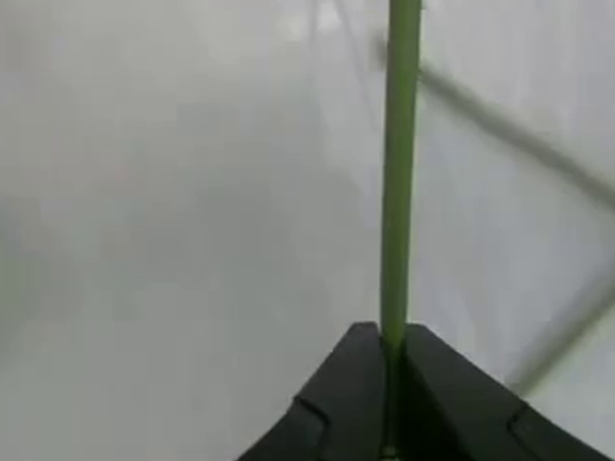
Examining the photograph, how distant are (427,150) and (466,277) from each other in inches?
1.70

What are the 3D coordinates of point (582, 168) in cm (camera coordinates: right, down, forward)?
(9.0, -2.0, 20.0)

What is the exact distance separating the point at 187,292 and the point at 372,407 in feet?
0.435

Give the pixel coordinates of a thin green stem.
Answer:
[399, 117]

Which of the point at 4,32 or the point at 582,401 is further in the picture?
the point at 582,401

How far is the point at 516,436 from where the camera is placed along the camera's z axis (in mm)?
66

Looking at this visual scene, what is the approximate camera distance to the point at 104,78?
0.614 feet

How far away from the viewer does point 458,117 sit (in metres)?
0.195

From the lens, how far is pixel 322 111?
0.193 m

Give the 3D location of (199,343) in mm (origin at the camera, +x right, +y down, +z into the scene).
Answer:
(-34, 36, 200)

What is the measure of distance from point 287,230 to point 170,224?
0.036 meters

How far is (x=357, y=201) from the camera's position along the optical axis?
19.7 centimetres

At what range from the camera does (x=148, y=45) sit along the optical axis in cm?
18.7

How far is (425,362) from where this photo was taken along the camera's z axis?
8.7 centimetres

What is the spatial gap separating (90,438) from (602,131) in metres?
0.192

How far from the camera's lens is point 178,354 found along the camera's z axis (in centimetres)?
20.1

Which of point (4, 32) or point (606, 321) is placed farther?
point (606, 321)

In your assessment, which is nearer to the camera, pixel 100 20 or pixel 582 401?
pixel 100 20
